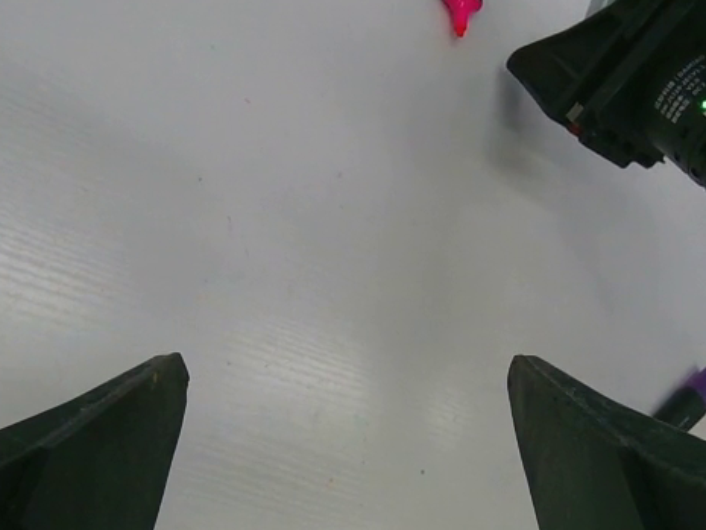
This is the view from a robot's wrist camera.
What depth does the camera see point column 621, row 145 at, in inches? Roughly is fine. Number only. 13
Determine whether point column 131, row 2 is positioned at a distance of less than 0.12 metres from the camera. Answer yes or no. No.
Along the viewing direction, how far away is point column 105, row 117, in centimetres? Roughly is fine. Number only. 28
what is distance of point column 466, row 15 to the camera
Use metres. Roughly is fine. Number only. 0.38
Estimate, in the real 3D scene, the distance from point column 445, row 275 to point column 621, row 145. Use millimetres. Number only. 122
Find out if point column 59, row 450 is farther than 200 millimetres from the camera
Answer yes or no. No.
